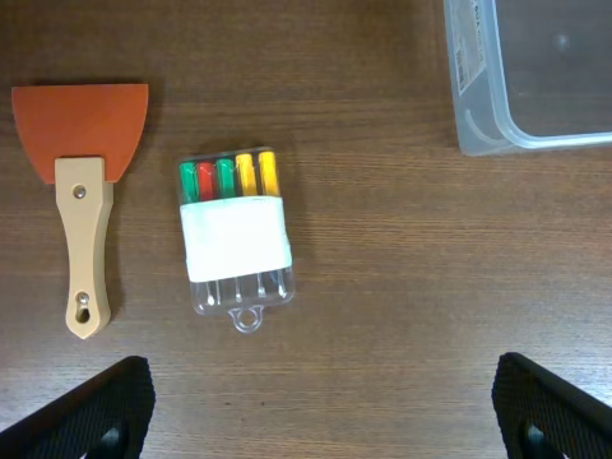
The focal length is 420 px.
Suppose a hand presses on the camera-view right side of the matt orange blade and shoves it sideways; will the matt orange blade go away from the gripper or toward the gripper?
Away from the gripper
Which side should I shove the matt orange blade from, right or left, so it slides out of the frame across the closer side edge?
Right
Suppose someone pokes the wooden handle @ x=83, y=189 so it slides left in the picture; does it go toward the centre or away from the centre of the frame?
Away from the centre
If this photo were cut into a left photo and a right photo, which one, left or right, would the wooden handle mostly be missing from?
Right
